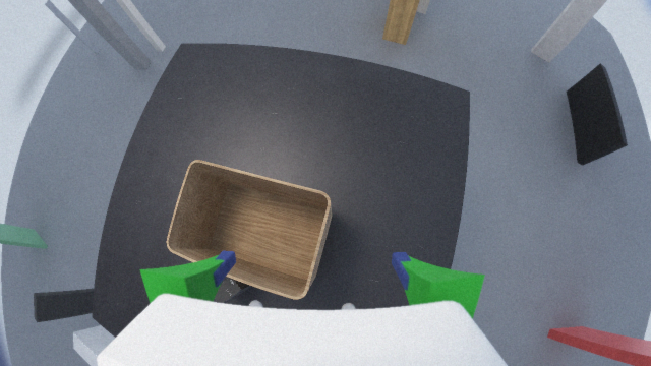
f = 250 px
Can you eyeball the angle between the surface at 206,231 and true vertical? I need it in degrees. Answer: 0 deg
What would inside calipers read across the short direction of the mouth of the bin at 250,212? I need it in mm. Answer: 122 mm
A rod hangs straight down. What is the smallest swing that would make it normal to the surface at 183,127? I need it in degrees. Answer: 0 deg
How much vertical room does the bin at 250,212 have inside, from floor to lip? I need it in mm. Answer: 129 mm
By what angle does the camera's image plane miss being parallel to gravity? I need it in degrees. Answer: 77 deg
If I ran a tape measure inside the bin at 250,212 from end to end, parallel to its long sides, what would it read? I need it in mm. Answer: 189 mm
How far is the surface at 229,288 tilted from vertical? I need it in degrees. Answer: 90 deg
